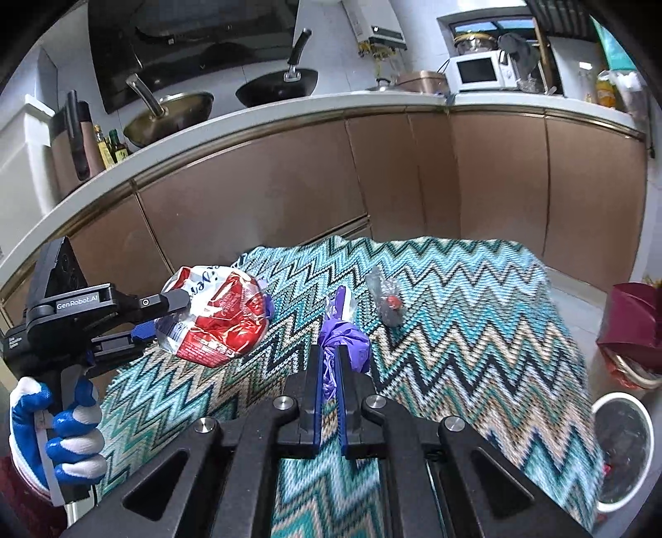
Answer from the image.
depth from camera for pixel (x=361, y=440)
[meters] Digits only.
0.067
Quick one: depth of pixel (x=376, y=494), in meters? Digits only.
0.141
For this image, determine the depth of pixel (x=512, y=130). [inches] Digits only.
25.1
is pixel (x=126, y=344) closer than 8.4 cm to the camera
Nope.
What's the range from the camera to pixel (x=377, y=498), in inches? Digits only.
5.4
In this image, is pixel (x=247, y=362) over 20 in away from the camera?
Nope.
